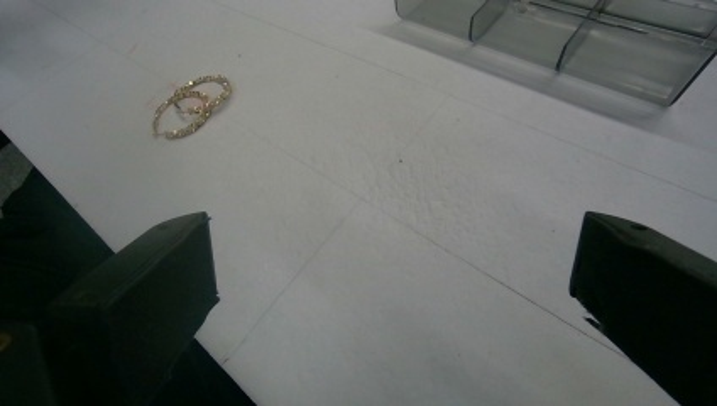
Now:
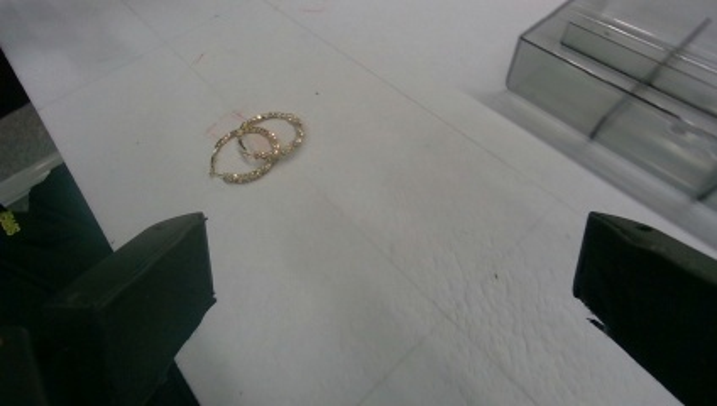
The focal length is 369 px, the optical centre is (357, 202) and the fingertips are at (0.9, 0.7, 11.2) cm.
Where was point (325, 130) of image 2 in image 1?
[250, 82]
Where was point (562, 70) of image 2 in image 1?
out of view
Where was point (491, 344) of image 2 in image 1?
[400, 212]
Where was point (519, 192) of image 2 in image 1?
[416, 95]
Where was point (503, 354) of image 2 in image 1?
[410, 216]
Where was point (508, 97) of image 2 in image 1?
[403, 25]
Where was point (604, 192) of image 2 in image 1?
[486, 81]
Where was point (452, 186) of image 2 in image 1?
[360, 103]
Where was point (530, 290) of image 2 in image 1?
[429, 165]
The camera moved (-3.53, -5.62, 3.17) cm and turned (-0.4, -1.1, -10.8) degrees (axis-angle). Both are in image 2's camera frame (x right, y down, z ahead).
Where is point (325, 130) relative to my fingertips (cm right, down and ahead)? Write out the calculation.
In image 1: (250, 82)
Lens distortion: small
Corrected for the turn = (250, 82) rotated by (0.4, 1.1, 10.8) degrees = (282, 62)
Disparity in y = 62 - 130 = -68 px
Pixels from centre = 62 - 202 = -140 px
Depth = (focal length * move down - pixels from centre * move ahead) / disparity = (369 * (-5.62) - (-140) * 3.17) / (-68) = (-2073.78 - (-443.8)) / (-68) = -1629.98 / (-68) = 24.0 cm
Right of the camera = (x - centre x) * depth / focal length = (325 - 357) * 24.0 / 369 = -2.1 cm
Down from the camera = (y - centre y) * depth / focal length = (130 - 202) * 24.0 / 369 = -4.7 cm
Offset = (right, down, depth) - fingertips = (-2.1, -4.7, 24.0) - (0.9, 0.7, 11.2) = (-3.0, -5.4, 12.8) cm
Between the fingers? no
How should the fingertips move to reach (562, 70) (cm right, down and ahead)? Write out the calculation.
In image 1: out of view, so can't triangulate
Depth ~ 20.0 cm
Right of the camera = (x - centre x) * depth / focal length = (562 - 357) * 20.0 / 369 = 11.1 cm
Down from the camera = (y - centre y) * depth / focal length = (70 - 202) * 20.0 / 369 = -7.2 cm
Offset = (right, down, depth) - fingertips = (11.1, -7.2, 20.0) - (0.9, 0.7, 11.2) = (10.2, -7.9, 8.8) cm
Between the fingers? no
